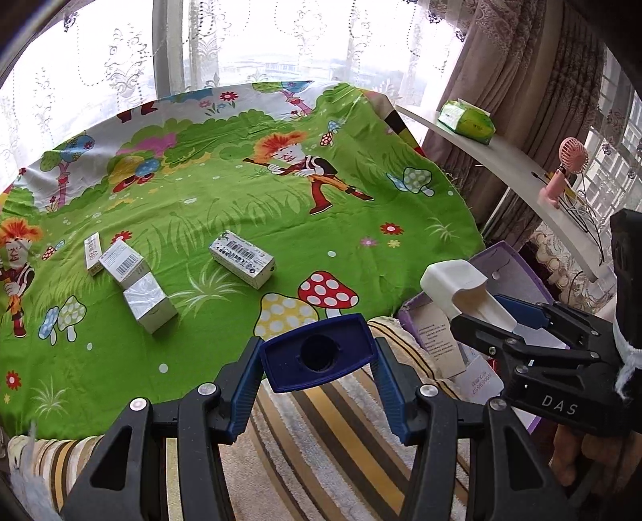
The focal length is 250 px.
- Say the depth of the green cartoon-print cloth at column 240, row 200.
A) 23.2 centimetres
B) 34.7 centimetres
C) 15.5 centimetres
D) 10.4 centimetres
- B
- Looking at this photo, what's the depth of the purple-edged cardboard box at column 505, row 268?
A) 37.5 centimetres
B) 22.4 centimetres
- A
- What's the range from the camera to the long white barcode box at column 241, row 258?
A) 24.8 centimetres
B) 49.0 centimetres
- A
- Distance of the white barcode carton at column 120, row 266 from the lens?
A) 20.7 centimetres
B) 12.3 centimetres
- A
- I'm trying to figure out if the silver foil-wrapped cube box at column 149, row 305 or the white plastic scoop-shaped holder at column 455, row 285 is closer to the camera. Which?
A) the white plastic scoop-shaped holder
B) the silver foil-wrapped cube box
- A
- Who's closer to the camera, the surface at column 311, row 328 or the surface at column 165, row 209?
A) the surface at column 311, row 328
B) the surface at column 165, row 209
- A
- the depth at the surface at column 292, row 261?
A) 16.4 centimetres
B) 28.5 centimetres
- B
